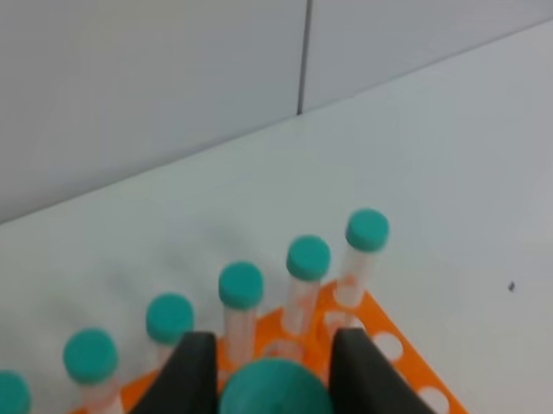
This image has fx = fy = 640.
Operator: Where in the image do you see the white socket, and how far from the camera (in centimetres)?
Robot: No white socket in view, so I can't say.
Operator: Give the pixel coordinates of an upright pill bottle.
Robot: I can't spot any upright pill bottle.
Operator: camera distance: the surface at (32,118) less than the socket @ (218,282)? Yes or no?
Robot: I can't answer that: there isn't a socket in the photo.
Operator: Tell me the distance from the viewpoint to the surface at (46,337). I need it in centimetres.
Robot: 38.1 cm
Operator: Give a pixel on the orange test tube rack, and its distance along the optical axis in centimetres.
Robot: (395,349), 34.3 cm
